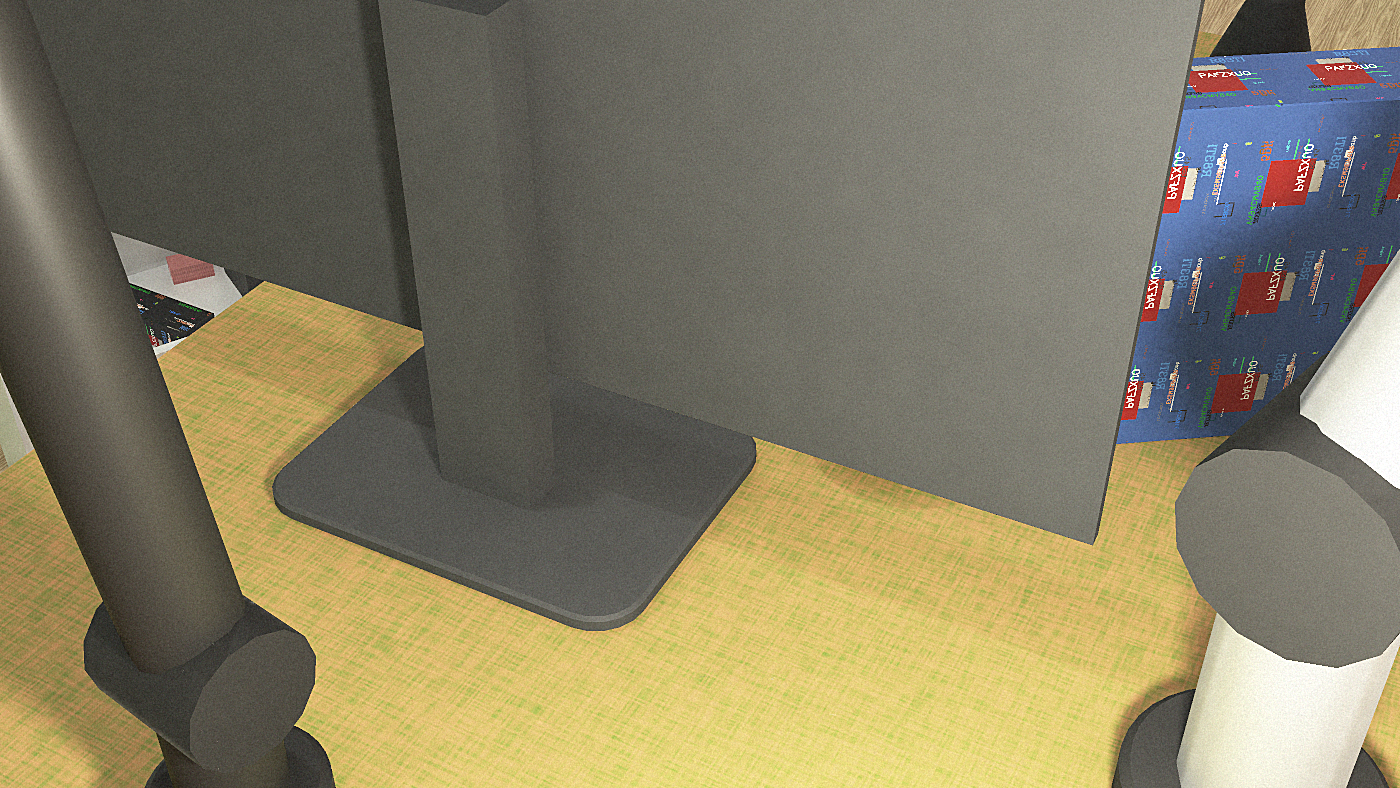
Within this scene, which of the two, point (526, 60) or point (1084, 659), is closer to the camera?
point (526, 60)

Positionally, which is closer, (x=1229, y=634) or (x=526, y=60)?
(x=1229, y=634)

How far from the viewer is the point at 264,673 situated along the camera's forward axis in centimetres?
58.1

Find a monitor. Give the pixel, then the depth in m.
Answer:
[660, 248], 0.708 m

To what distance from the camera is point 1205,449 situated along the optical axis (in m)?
0.865

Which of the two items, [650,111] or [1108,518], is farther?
[1108,518]

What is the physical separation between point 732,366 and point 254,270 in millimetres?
290

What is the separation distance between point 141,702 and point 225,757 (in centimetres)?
3.6

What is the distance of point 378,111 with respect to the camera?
2.441ft

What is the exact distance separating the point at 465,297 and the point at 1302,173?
41.2 cm

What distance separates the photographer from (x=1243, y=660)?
57.6cm

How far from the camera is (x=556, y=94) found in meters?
0.688

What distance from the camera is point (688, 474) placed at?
0.834 meters

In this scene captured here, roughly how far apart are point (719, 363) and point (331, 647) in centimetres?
22.8

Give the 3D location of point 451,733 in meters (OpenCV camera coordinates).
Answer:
(-0.111, 0.152, 0.707)

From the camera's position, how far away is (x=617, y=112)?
26.67 inches

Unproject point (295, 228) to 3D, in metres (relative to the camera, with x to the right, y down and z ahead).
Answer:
(-0.209, -0.086, 0.818)

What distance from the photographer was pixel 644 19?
0.645 metres
